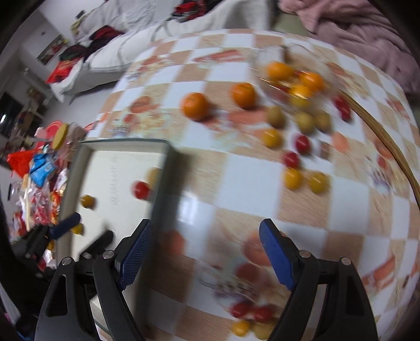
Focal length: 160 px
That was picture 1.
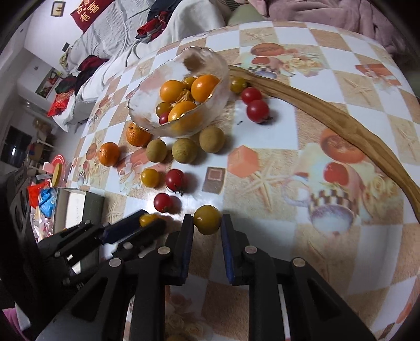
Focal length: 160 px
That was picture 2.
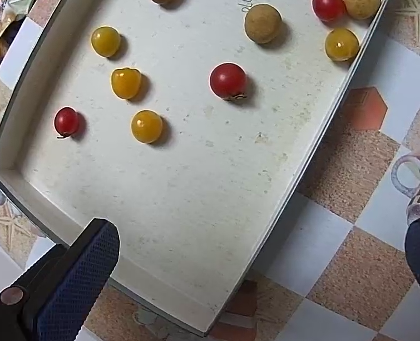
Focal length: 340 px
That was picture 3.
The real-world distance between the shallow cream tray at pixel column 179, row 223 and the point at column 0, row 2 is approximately 45.7 centimeters.
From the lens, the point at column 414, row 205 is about 20.6 centimeters away.
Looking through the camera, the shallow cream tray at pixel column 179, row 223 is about 23.6 centimeters away.
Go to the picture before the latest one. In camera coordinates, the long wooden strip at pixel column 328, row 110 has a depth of 11.2 centimeters.
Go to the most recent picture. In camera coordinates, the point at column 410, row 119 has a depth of 20.3 centimeters.
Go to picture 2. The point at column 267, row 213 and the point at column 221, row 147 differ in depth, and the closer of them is the point at column 267, row 213.
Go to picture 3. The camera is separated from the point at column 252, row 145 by 22.3 centimeters.
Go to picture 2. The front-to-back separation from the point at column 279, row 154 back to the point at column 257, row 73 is 3.4 centimeters.
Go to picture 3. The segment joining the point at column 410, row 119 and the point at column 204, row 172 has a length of 14.6 centimeters.
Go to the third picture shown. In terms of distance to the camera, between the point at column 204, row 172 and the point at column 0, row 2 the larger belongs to the point at column 0, row 2.
